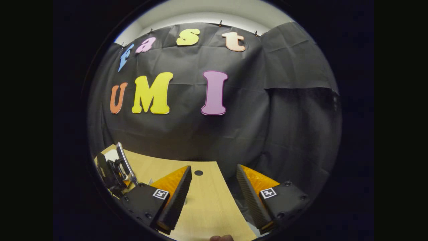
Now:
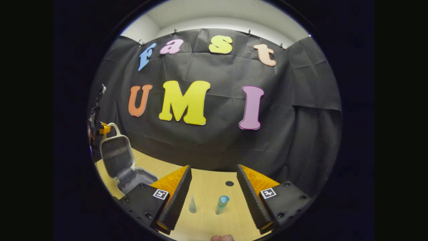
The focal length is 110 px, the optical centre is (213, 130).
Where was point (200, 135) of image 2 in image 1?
[165, 124]
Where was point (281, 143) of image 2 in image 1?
[254, 128]
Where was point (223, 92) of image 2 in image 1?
[186, 80]
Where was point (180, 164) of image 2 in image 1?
[154, 156]
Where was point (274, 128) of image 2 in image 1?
[243, 113]
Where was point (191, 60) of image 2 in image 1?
[160, 55]
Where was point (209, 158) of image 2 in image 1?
[179, 147]
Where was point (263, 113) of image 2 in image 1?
[228, 97]
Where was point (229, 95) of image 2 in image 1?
[191, 83]
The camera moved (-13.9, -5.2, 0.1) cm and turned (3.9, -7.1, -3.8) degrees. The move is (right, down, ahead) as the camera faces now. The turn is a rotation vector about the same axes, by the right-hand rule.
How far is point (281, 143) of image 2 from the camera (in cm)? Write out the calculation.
In image 1: (254, 128)
Lens distortion: too large to triangulate
Depth ≈ 74.6 cm
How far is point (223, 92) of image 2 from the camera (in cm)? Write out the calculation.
In image 1: (186, 80)
Lens distortion: too large to triangulate
Depth ≈ 69.1 cm
